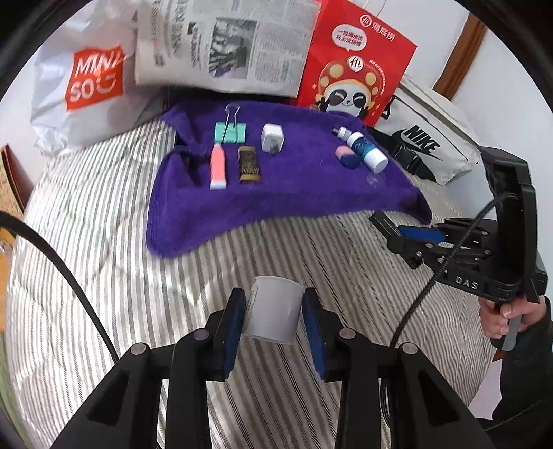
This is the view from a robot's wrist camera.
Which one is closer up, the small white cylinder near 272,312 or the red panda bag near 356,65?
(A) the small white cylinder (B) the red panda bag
A
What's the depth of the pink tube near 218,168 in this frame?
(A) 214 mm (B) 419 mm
A
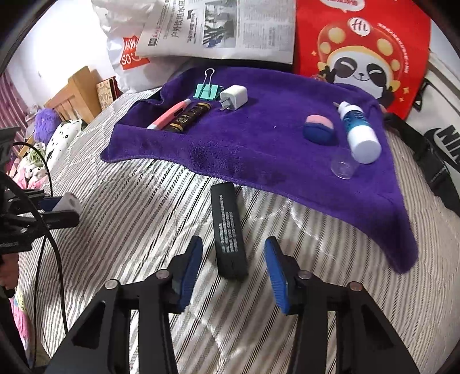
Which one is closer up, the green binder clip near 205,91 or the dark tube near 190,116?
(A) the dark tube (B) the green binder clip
A
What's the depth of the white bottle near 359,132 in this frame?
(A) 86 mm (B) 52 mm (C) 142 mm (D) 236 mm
C
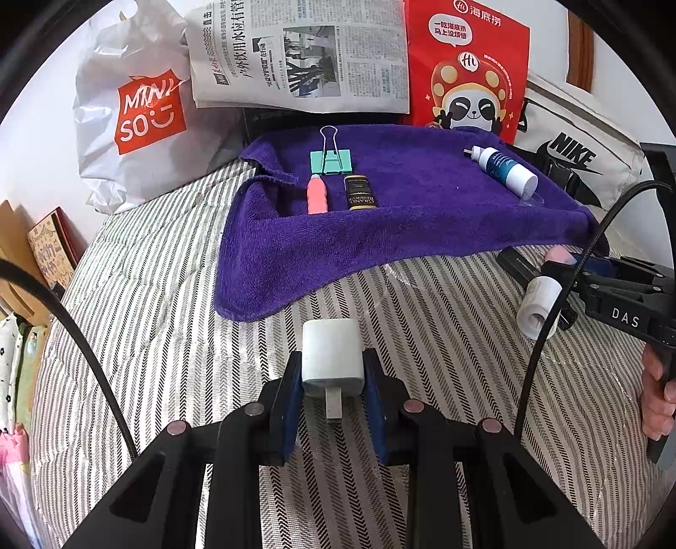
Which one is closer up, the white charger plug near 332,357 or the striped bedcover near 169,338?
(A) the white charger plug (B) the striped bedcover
A
